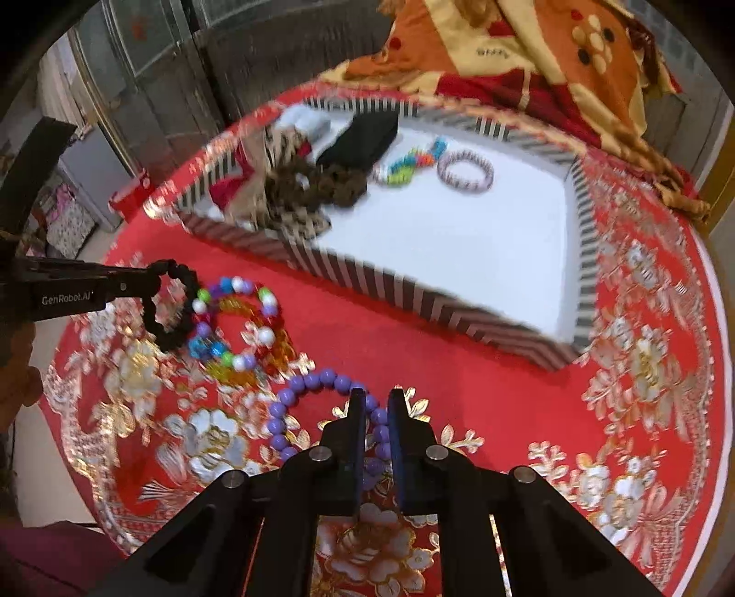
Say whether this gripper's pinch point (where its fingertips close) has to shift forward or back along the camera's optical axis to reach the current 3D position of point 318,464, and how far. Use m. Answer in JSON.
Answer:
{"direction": "back", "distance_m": 0.056}

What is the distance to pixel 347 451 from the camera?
83 mm

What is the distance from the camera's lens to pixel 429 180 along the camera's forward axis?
22.2 centimetres

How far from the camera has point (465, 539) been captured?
0.04 meters

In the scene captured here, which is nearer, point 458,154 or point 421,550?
point 421,550

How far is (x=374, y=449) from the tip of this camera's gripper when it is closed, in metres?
0.03

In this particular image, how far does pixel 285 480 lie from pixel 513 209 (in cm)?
24.2

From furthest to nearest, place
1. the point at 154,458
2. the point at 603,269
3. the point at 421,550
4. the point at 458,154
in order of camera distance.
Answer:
1. the point at 458,154
2. the point at 603,269
3. the point at 154,458
4. the point at 421,550

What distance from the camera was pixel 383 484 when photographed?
0.426 ft

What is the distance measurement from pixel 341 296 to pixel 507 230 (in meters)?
0.14

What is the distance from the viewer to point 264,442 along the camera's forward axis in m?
0.14

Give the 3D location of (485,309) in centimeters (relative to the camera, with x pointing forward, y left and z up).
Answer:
(12.5, -5.4, 0.8)

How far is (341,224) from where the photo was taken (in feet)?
0.67

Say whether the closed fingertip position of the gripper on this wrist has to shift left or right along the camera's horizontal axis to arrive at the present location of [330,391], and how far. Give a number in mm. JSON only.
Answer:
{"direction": "left", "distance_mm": 23}

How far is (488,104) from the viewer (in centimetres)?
30.5

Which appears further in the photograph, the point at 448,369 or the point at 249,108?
the point at 249,108

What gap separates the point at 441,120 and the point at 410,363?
262 millimetres

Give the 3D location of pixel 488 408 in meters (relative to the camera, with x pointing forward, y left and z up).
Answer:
(0.142, -0.065, -0.046)

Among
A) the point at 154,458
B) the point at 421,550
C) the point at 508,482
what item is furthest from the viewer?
the point at 154,458

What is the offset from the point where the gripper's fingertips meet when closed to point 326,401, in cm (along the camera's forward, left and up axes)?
(2.2, 2.6, -0.5)

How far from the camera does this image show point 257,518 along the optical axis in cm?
6.2

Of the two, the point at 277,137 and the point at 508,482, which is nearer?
the point at 508,482

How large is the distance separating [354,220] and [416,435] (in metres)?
0.17

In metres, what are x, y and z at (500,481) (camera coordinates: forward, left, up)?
(0.069, -0.039, -0.046)

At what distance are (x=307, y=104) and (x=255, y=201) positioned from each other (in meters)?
0.23

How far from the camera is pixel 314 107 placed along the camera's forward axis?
28.2 centimetres

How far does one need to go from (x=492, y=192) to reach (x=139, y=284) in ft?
0.96
